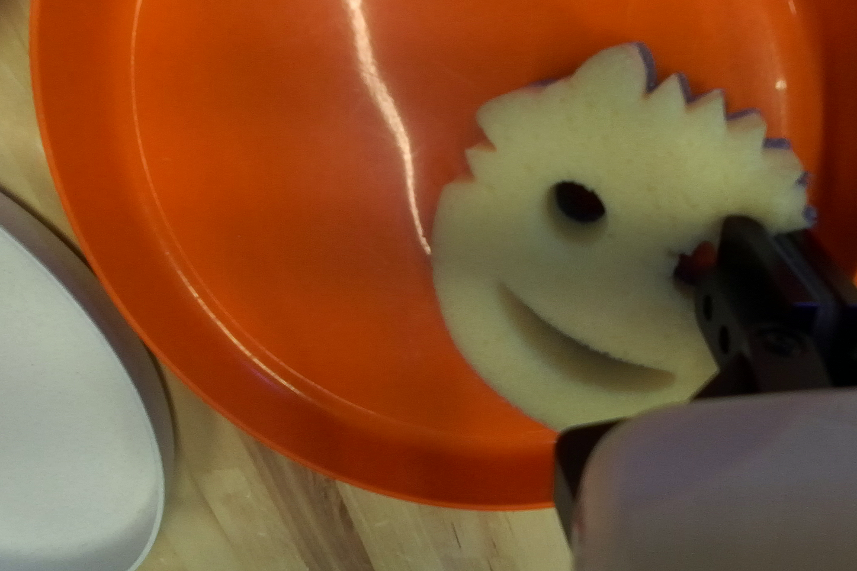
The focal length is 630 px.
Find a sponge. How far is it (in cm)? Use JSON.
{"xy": [639, 157], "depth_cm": 15.0}
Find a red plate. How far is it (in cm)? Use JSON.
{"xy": [259, 109], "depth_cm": 20.5}
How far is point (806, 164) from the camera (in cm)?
18.2
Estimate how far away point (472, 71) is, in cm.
18.9
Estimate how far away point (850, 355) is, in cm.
11.7
